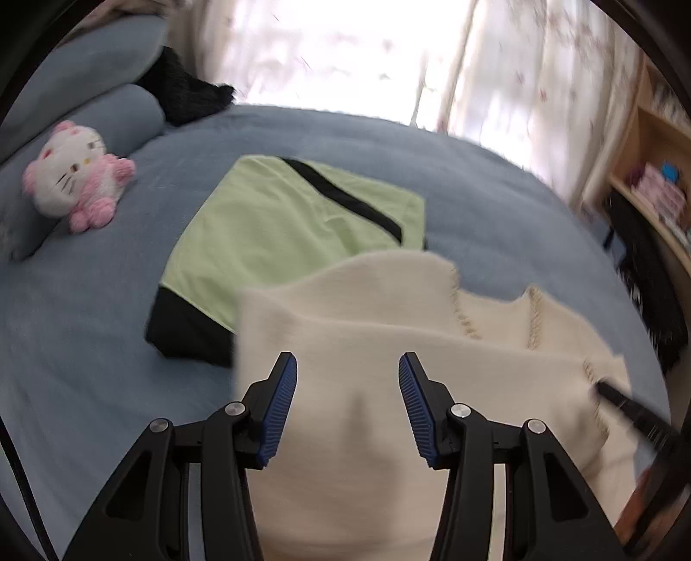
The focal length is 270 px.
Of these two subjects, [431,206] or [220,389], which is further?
[431,206]

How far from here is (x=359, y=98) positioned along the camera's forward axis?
0.889 meters

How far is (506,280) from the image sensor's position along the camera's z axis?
0.350 meters

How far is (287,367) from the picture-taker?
10.5cm

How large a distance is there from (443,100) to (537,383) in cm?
110.9

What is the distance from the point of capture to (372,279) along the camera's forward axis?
230mm

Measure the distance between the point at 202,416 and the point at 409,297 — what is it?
20.5 cm

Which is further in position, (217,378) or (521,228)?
(521,228)

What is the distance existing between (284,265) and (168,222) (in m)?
0.217

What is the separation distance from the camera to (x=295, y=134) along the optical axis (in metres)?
0.596

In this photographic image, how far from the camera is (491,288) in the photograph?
33.0 centimetres

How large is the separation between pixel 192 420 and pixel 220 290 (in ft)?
0.381

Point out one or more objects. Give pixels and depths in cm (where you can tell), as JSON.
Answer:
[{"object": "blue pillows", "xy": [87, 78]}, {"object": "wooden shelf", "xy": [657, 143]}, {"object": "folded green garment", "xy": [277, 216], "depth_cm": 28.0}]

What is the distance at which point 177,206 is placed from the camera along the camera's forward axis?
334 millimetres

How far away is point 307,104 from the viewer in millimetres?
887

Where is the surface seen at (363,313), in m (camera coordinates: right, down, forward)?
(0.017, 0.017, 0.217)

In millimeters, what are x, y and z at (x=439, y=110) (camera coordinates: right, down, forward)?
(407, -767, 875)

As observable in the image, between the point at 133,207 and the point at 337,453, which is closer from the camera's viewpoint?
the point at 337,453
